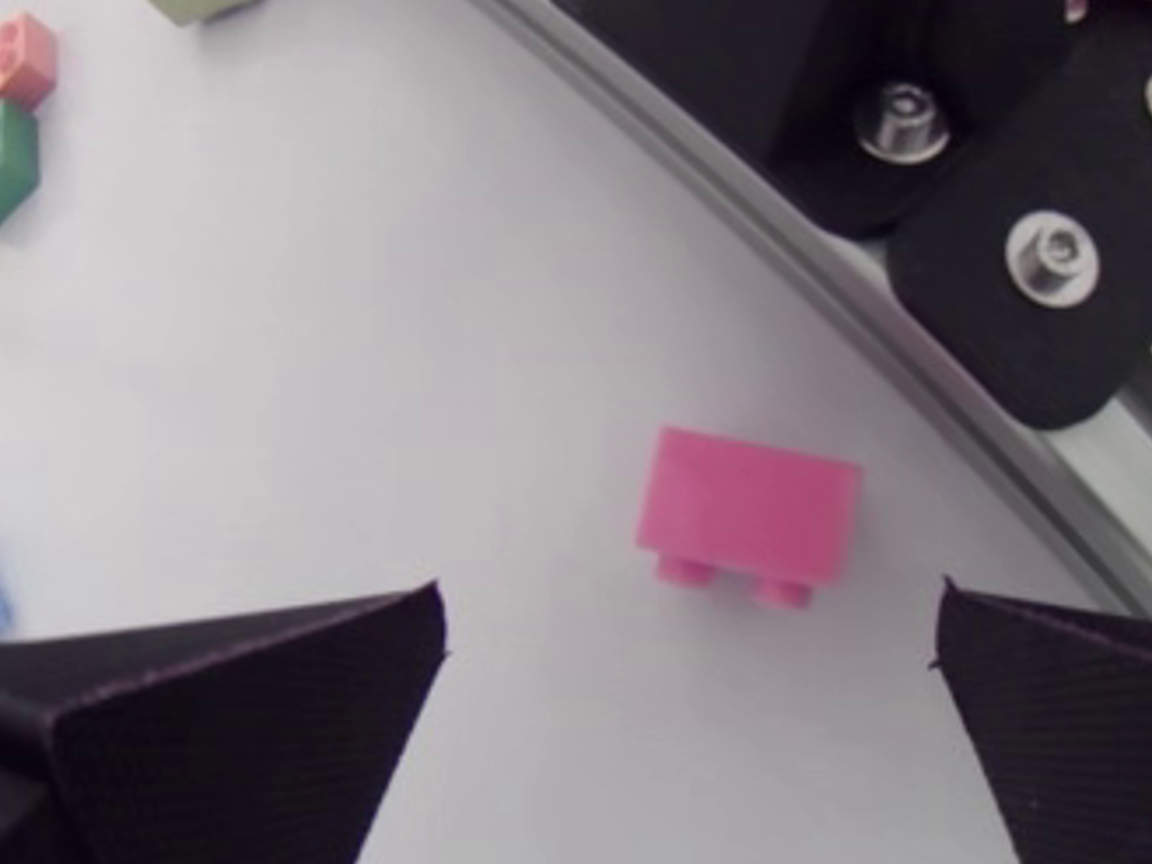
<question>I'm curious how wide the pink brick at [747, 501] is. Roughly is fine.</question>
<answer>Probably around 2 cm.</answer>
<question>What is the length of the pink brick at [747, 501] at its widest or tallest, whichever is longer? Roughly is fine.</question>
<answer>It's about 3 cm long.</answer>
